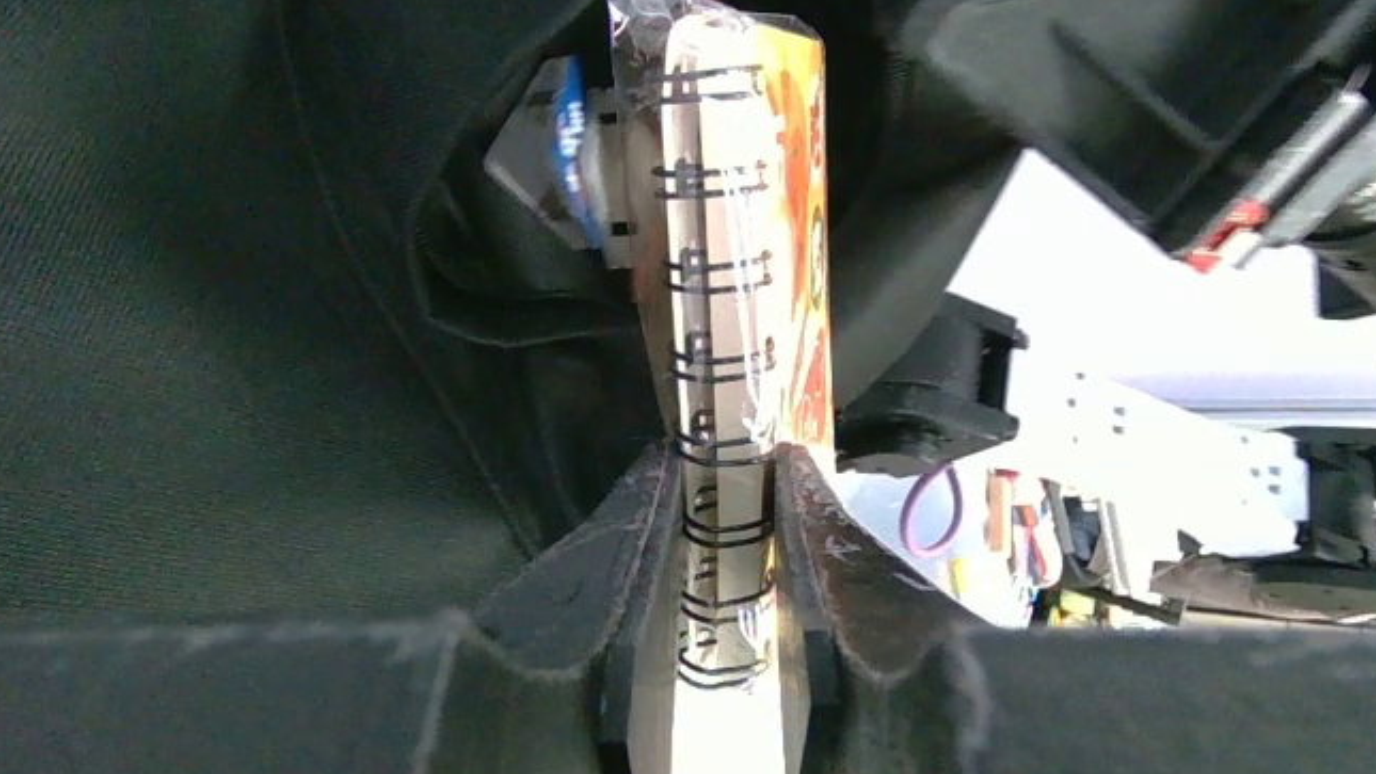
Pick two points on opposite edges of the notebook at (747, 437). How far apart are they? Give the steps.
Physical span ≈ 9.8 cm
Endpoints: (735, 13), (754, 676)
Apparent span = √((754 − 735)² + (676 − 13)²) = 663 px
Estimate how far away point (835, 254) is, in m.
0.234
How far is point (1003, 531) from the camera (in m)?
0.906
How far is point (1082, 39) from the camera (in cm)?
20.5
